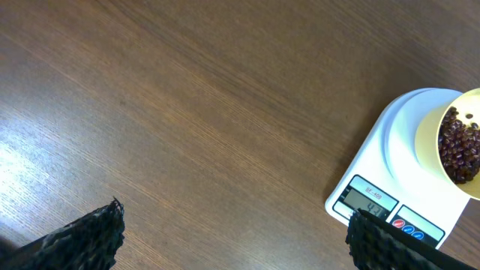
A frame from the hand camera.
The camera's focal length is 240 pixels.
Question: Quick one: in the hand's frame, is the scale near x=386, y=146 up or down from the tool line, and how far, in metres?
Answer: down: 0.072 metres

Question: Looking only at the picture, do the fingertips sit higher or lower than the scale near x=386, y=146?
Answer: lower

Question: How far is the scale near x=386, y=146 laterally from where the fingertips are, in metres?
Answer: right: 0.182 metres

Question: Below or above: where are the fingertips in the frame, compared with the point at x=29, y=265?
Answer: above

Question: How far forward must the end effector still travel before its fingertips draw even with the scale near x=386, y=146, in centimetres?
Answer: about 19.4 centimetres

